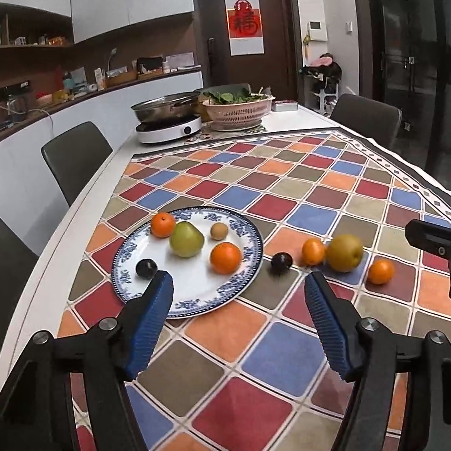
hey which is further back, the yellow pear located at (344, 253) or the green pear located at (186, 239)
The green pear.
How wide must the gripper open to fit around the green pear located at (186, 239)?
4.8 centimetres.
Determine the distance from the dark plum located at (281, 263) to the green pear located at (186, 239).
12.9 centimetres.
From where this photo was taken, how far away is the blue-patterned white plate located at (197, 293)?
28.6 centimetres.
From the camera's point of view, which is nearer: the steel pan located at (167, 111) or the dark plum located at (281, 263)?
The dark plum.
